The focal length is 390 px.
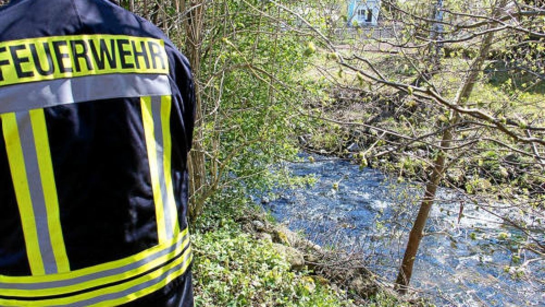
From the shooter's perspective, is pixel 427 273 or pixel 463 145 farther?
pixel 427 273

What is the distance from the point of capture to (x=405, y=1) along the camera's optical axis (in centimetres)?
506

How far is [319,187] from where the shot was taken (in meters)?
9.62

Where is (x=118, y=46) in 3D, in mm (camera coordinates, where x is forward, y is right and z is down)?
(1260, -496, -346)

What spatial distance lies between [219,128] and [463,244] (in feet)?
19.9

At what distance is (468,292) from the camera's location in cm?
626

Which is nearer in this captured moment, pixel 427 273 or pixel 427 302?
pixel 427 302

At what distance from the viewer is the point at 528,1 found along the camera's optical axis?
14.0 feet

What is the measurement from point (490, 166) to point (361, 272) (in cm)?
258

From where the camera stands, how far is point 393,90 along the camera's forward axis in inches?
188

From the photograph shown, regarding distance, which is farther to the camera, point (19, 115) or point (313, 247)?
point (313, 247)

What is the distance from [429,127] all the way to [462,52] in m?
1.22

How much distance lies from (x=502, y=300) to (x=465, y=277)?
77cm

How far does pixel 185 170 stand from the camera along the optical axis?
60.2 inches

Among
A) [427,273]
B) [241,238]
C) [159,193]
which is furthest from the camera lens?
[427,273]

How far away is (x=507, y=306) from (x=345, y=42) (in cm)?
502

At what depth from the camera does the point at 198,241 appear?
4043mm

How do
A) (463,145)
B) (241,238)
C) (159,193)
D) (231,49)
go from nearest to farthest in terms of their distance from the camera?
(159,193), (463,145), (231,49), (241,238)

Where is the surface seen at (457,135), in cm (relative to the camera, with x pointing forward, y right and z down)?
(466, 221, -22)

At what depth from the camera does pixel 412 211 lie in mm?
6648

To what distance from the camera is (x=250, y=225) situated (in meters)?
5.92

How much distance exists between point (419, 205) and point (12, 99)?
20.8ft

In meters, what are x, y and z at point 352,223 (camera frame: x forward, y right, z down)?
(8.41, 1.73, 1.50)
